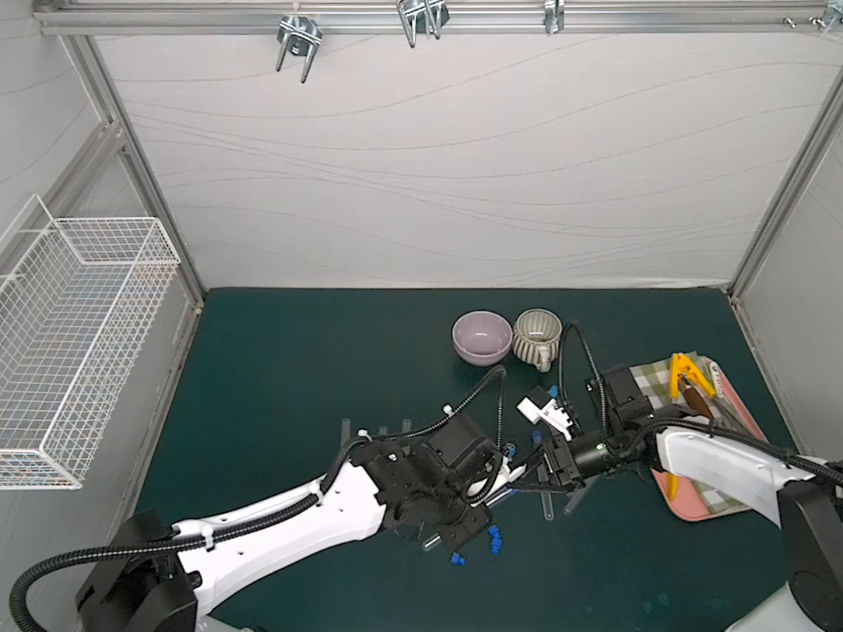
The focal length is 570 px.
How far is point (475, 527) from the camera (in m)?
0.694
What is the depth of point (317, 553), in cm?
52.2
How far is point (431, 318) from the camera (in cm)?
109.9
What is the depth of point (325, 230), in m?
1.149
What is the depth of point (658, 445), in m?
0.657
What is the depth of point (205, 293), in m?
1.238
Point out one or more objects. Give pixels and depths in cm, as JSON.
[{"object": "pink tray", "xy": [693, 384], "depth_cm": 106.1}, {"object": "brown handled utensil", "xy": [697, 402], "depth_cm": 103.9}, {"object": "purple bowl", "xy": [482, 338], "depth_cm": 112.0}, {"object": "test tube ten", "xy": [575, 494], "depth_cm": 92.8}, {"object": "yellow tongs", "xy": [679, 365], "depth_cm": 106.7}, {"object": "checked cloth", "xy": [656, 375], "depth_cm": 108.3}]
